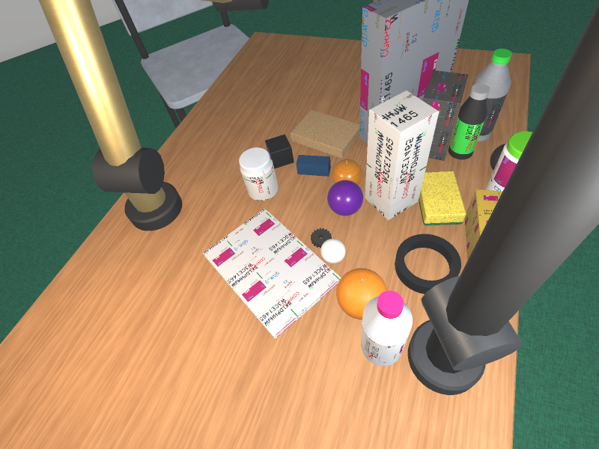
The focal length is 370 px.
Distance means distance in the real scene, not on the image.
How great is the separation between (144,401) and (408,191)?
0.539 m

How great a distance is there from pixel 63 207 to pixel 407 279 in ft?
5.640

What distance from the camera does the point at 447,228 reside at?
66.0 centimetres

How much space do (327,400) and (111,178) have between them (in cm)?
50.3

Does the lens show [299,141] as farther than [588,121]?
Yes

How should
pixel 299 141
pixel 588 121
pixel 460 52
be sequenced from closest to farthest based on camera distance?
pixel 588 121 → pixel 299 141 → pixel 460 52

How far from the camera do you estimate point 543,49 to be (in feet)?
6.671

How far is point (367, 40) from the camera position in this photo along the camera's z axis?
2.083ft

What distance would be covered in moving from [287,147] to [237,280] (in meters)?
0.298

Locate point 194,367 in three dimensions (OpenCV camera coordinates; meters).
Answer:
(-0.161, 0.220, 0.565)

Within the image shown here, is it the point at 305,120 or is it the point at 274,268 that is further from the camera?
the point at 305,120

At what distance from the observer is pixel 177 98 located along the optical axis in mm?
1336

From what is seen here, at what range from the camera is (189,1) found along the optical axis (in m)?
1.483

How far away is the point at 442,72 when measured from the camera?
2.301 feet

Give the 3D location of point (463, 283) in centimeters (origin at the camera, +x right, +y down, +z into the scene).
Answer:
(15.2, 5.5, 34.2)

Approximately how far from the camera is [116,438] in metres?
0.519

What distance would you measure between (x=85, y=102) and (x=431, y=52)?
0.599 m

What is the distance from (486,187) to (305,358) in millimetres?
448

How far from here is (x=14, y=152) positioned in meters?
2.018

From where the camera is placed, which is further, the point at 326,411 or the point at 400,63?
the point at 400,63

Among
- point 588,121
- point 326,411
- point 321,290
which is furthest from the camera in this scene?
point 321,290

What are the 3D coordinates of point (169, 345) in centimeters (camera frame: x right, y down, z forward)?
(-20.8, 19.4, 59.0)

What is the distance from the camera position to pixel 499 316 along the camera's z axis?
331 mm
